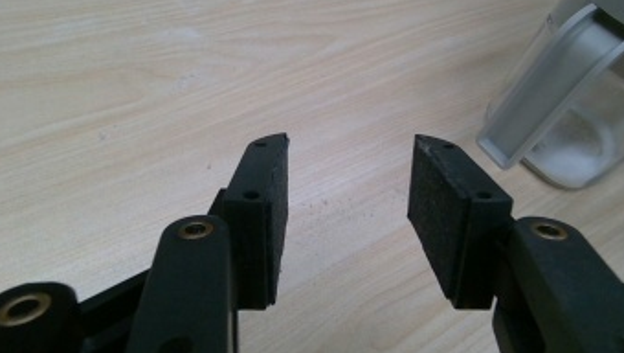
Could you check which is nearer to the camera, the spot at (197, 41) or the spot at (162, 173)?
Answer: spot at (162, 173)
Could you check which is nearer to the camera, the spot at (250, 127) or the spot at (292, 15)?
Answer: spot at (250, 127)
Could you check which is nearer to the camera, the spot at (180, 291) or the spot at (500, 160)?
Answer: spot at (180, 291)
